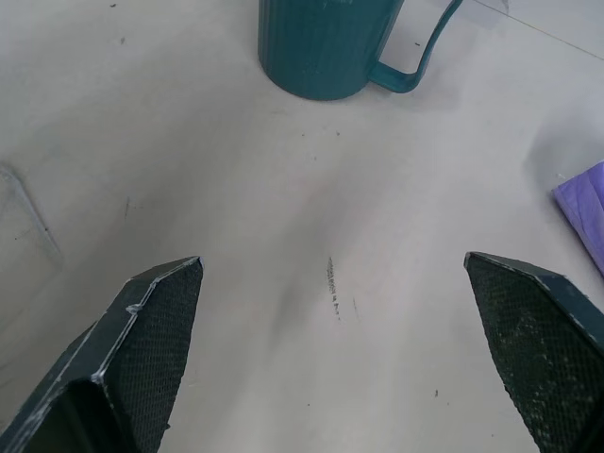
Input: Which sits closer to the camera, pixel (104, 183) or pixel (529, 226), in this frame?
Output: pixel (104, 183)
Input: How far does the camera sit from the mug seen at (331, 47) (m)?
Output: 0.184m
Input: Quick one: depth of pixel (33, 310) (m)?
Output: 0.146m
Input: Pixel (401, 424) — depth (m)?
Output: 0.147m
Input: Estimate the camera's range to pixel (285, 306). I need it in m.
Output: 0.162m
Input: Depth to pixel (380, 359), please. I need it in m.
Output: 0.157m
Input: please estimate depth for pixel (259, 377)
I need it in m.
Output: 0.147m
